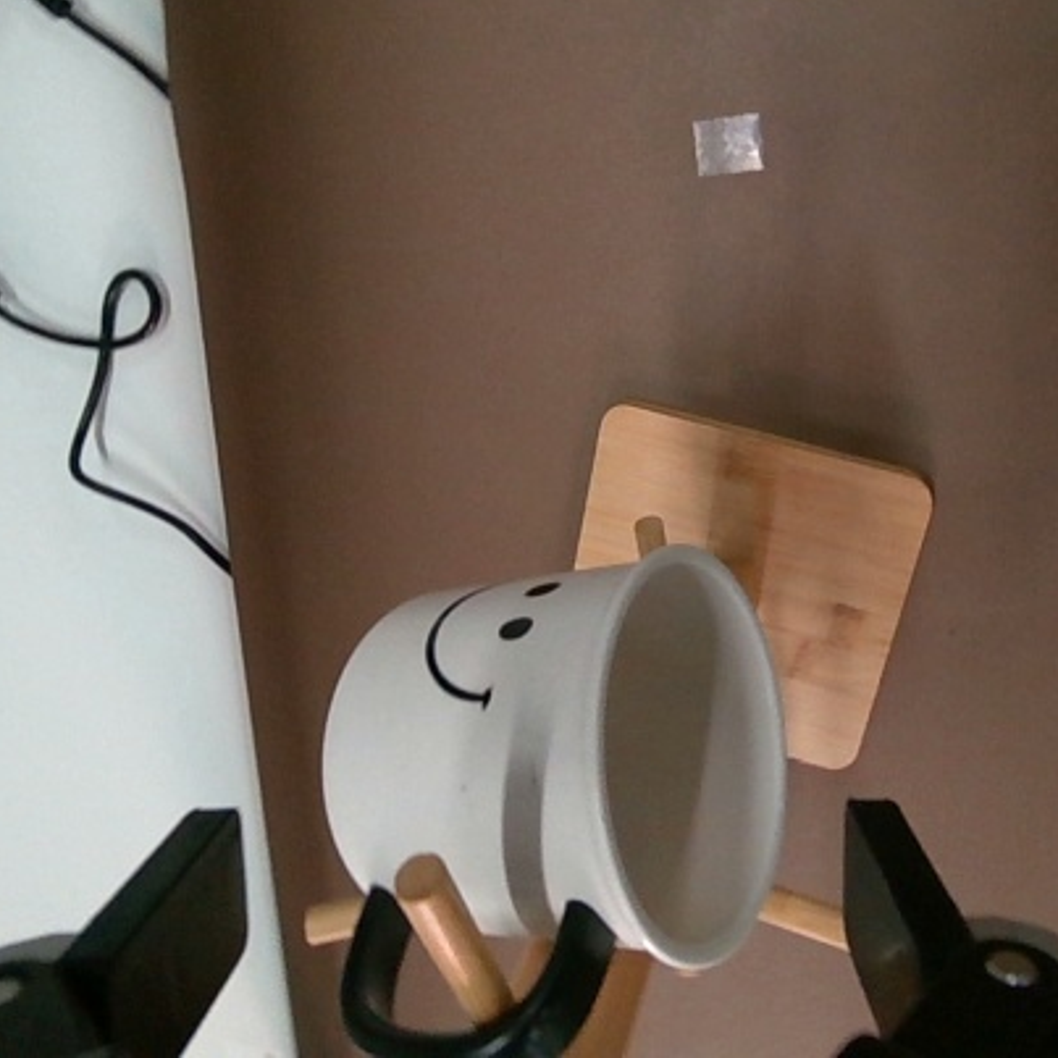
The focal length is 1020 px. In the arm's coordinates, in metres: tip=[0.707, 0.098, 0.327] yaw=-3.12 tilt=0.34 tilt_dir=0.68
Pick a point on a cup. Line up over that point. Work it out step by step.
Cup: pixel (529, 760)
Going straight down, the gripper lands at: (619, 693)
Offset right in the image ≈ -0.017 m
Offset up in the image ≈ -0.014 m
Image right, in the arm's axes = (cos(yaw), sin(yaw)) = (cos(-3.12), sin(-3.12)) = (-1.000, -0.022)
Image up, in the arm's axes = (-sin(yaw), cos(yaw)) = (0.022, -1.000)
Move = offset right × image right + offset up × image up = -0.017 × (-1.000, -0.022) + (-0.014) × (0.022, -1.000) = (0.017, 0.014) m
Target = tip + move = (0.707, 0.098) + (0.017, 0.014) = (0.724, 0.112) m
Length of the move = √(0.017² + 0.014²) = 0.022 m
Lined up to begin with (within 0.02 m)? 0.022 ≥ 0.02, so no
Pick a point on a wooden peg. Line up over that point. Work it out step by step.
Wooden peg: pixel (439, 935)
Going straight down, the gripper lands at: (619, 693)
Offset right in the image ≈ -0.024 m
Offset up in the image ≈ -0.031 m
Image right, in the arm's axes = (cos(yaw), sin(yaw)) = (cos(-3.12), sin(-3.12)) = (-1.000, -0.022)
Image up, in the arm's axes = (-sin(yaw), cos(yaw)) = (0.022, -1.000)
Move = offset right × image right + offset up × image up = -0.024 × (-1.000, -0.022) + (-0.031) × (0.022, -1.000) = (0.023, 0.032) m
Target = tip + move = (0.707, 0.098) + (0.023, 0.032) = (0.730, 0.130) m
Length of the move = √(0.023² + 0.032²) = 0.039 m
Lined up to begin with (within 0.02 m)? 0.039 ≥ 0.02, so no
